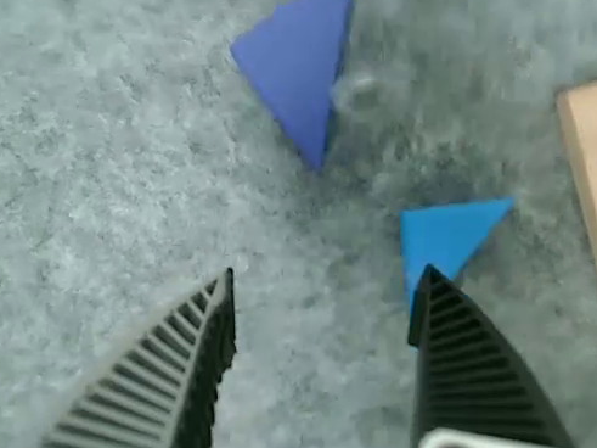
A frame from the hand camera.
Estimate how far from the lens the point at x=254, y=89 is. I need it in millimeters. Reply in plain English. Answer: About 178 millimeters.
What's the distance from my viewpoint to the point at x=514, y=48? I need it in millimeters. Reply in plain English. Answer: The camera is 174 millimeters from the point at x=514, y=48.
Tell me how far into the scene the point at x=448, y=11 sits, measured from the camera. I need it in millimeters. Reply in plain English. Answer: Close to 175 millimeters.
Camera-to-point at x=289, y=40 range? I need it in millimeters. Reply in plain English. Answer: About 169 millimeters from the camera.
